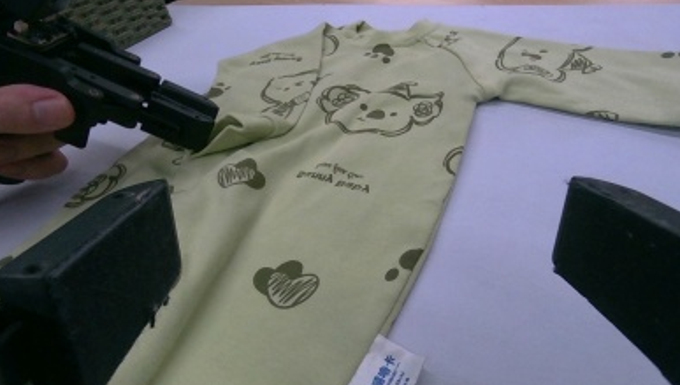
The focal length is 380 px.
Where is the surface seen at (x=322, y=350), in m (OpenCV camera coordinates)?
(-0.007, 0.063, 0.151)

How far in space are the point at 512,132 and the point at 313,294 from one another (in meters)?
0.161

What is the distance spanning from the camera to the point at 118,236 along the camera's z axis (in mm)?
66

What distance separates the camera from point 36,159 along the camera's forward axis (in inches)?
9.66

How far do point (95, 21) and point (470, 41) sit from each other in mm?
430

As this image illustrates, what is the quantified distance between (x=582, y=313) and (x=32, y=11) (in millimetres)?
309

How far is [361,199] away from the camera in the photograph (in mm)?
213

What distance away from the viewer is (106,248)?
62 millimetres

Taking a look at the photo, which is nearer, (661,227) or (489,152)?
(661,227)

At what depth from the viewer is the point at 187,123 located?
0.239m

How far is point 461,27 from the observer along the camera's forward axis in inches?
14.09

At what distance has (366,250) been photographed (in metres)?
0.185

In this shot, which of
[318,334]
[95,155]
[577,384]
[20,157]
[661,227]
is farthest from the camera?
[95,155]

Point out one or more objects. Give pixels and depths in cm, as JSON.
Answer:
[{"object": "white label", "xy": [383, 373], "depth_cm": 14.1}]

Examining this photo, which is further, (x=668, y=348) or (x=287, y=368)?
(x=287, y=368)

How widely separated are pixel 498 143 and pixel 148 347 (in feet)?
0.700

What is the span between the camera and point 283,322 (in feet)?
0.538

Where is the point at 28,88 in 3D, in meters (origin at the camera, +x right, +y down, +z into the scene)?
(-0.159, -0.053, 0.194)
